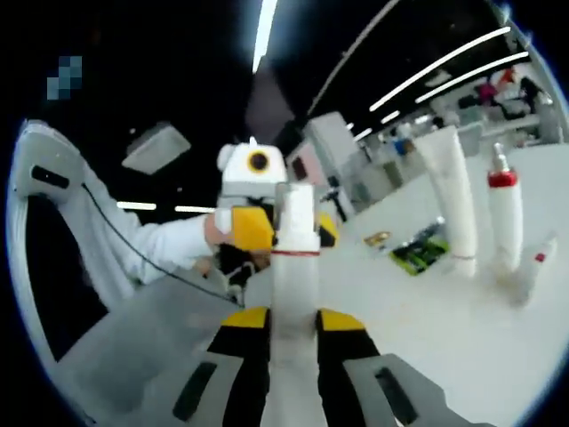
<question>At what distance from the camera does the spot at pixel 279,118 appear in cm? A rough figure will do. Answer in a sentence.</question>
<answer>The spot at pixel 279,118 sits about 69 centimetres away.</answer>
<question>How far is the spot at pixel 287,138 from where the picture was taken in cm? A rough figure will do. Answer in a sentence.</question>
<answer>The spot at pixel 287,138 sits about 82 centimetres away.</answer>
<question>What's the range from the camera to the spot at pixel 239,370 in cm? A rough figure will do. Tell me briefly.</question>
<answer>Close to 5 centimetres.</answer>
<question>What is the distance between the camera and the spot at pixel 292,168 in cm? A rough figure will do. Tell me briefly.</question>
<answer>Roughly 101 centimetres.</answer>
